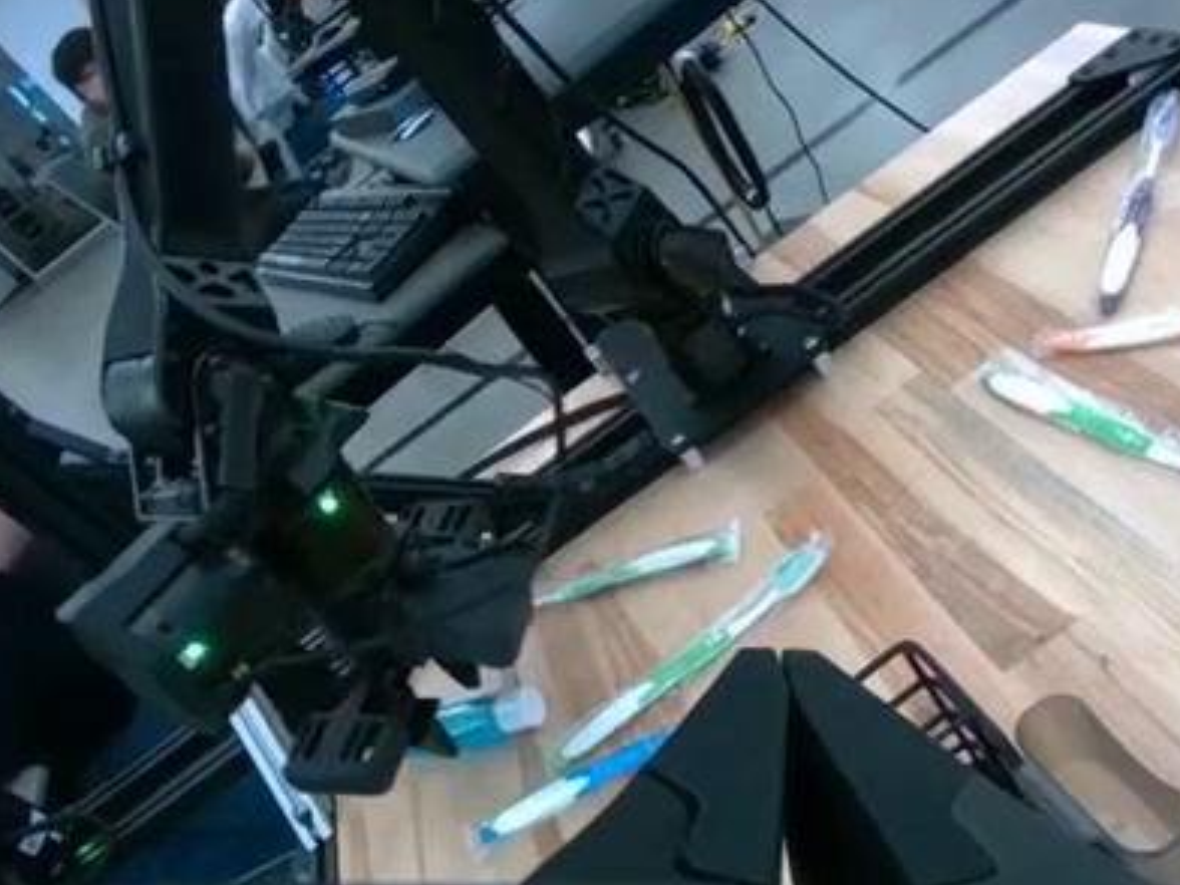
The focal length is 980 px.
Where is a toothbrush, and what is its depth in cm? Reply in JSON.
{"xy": [796, 567], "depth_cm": 53.1}
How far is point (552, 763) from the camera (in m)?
0.53
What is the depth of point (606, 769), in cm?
50.5
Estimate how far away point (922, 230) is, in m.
0.68
